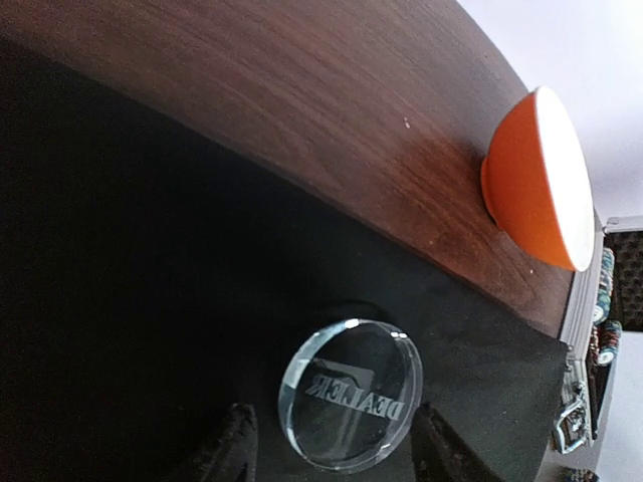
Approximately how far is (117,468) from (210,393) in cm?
3.8

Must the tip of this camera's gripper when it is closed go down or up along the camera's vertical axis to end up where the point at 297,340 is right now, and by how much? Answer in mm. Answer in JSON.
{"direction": "up", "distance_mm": 23}

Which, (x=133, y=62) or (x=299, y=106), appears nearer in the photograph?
(x=133, y=62)

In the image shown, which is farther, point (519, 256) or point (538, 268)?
point (538, 268)

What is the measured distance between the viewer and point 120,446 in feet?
0.23

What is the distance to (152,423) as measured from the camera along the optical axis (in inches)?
3.09

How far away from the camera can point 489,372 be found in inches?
6.81

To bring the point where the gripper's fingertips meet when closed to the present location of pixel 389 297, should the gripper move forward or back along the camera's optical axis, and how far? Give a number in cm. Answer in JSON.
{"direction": "forward", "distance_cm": 4.0}

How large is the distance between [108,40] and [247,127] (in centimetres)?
6.0

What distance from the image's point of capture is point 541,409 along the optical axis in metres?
0.21

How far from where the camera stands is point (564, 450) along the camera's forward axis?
0.28 m

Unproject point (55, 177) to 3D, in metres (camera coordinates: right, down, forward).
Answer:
(-0.074, -0.020, 0.069)

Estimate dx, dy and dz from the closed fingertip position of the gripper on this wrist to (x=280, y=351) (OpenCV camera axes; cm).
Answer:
(-1.7, -2.0, 1.1)

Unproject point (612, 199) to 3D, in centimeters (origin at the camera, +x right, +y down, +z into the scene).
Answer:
(47.7, -8.8, 43.3)

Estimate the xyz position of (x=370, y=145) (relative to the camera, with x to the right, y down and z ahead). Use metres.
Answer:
(0.017, -0.047, 0.144)

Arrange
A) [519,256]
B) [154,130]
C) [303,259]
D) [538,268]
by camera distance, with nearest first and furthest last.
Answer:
[154,130] < [303,259] < [519,256] < [538,268]

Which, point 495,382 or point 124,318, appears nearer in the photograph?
point 124,318

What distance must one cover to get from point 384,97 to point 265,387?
138mm

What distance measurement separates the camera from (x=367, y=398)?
0.12 m

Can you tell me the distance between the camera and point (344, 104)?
0.14 m

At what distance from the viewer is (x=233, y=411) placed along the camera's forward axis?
0.280 feet

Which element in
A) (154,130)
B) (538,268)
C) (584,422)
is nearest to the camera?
(154,130)

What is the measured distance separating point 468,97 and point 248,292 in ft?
0.66

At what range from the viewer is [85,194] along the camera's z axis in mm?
74

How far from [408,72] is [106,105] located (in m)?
0.15

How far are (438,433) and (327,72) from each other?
0.461 feet

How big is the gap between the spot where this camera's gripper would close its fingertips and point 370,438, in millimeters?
37
